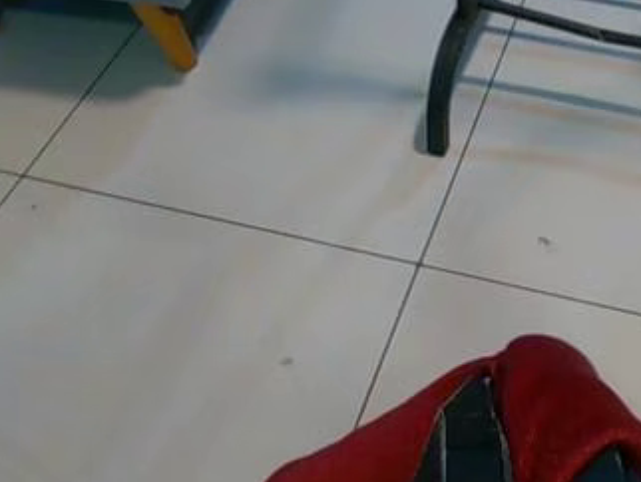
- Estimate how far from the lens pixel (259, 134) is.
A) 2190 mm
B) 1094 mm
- B
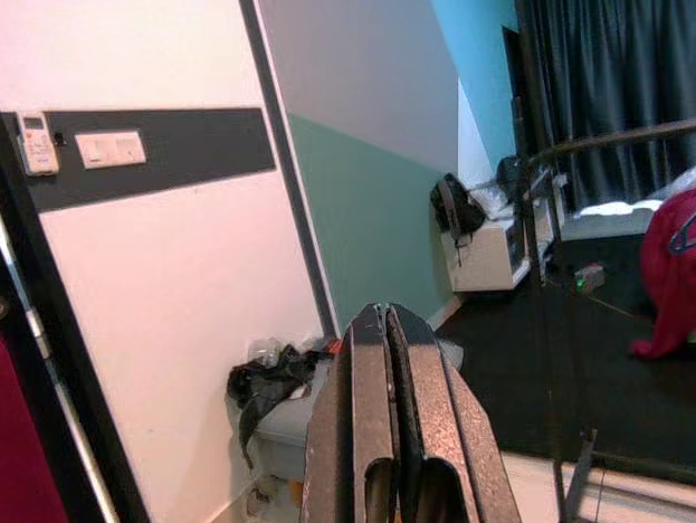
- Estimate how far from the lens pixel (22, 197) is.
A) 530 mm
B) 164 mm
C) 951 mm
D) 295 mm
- C
